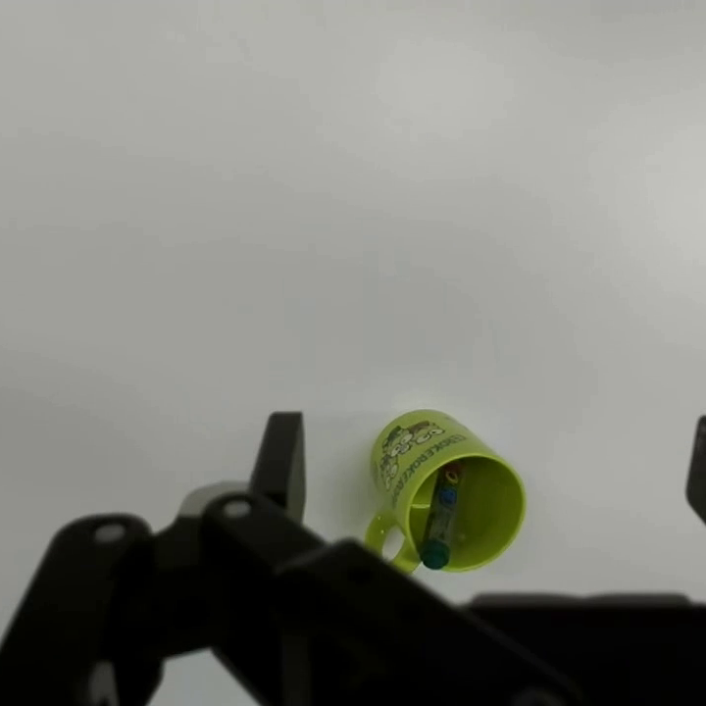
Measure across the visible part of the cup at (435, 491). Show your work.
Actual size ≈ 10.5 cm
Opposite edges: (375, 487), (525, 498)
Size in the image = √((525 − 375)² + (498 − 487)²) = 150 px
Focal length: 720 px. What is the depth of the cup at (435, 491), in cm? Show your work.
Depth = focal length × actual size / size in the image = 720 × 10.5 / 150 = 50.4 cm
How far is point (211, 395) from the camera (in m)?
0.511
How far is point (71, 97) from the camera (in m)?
0.444
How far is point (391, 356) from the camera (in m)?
0.535
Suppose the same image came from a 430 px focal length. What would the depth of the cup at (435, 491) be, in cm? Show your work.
Depth = focal length × actual size / size in the image = 430 × 10.5 / 150 = 30.1 cm
